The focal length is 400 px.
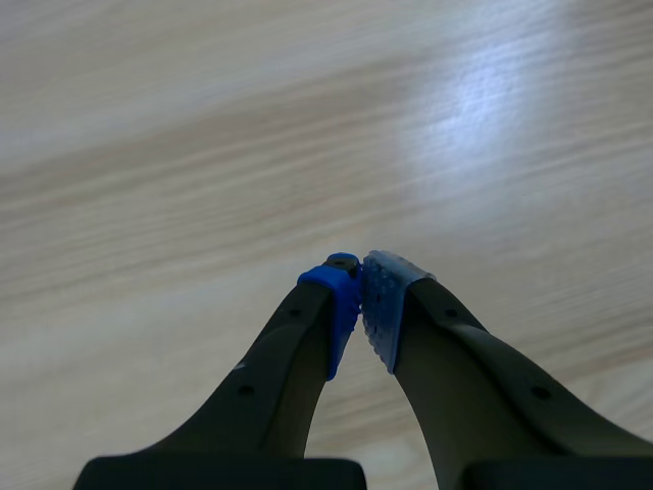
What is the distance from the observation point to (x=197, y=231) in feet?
0.610

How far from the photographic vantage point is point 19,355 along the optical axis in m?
0.180

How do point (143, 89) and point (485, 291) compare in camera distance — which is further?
point (143, 89)

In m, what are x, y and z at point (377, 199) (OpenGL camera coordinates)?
(0.021, 0.025, -0.183)

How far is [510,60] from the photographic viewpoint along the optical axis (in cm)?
19.2

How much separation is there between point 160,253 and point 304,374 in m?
0.126

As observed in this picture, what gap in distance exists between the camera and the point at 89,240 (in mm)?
189

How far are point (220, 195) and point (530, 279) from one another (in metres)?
0.143

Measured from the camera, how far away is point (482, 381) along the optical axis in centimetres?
7.3

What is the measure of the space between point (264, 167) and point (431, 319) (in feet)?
0.412

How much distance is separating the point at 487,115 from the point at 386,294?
0.121 metres

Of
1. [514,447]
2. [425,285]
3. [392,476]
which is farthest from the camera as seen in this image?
[392,476]

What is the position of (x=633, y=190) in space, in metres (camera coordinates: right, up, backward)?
(0.134, 0.028, -0.176)

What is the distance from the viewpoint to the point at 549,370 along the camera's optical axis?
6.42 inches

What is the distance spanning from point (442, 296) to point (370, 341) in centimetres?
3.8

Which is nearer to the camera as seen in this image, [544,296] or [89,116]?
[544,296]

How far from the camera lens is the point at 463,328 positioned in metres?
0.085

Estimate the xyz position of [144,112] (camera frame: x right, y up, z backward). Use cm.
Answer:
(-9.3, 7.1, -20.0)

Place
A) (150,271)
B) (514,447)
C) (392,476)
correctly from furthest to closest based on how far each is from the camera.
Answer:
(150,271) → (392,476) → (514,447)

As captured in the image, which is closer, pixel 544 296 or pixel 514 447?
pixel 514 447

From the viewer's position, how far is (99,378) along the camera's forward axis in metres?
0.176

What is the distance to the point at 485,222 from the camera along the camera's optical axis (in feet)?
0.583

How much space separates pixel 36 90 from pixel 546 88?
0.840 feet
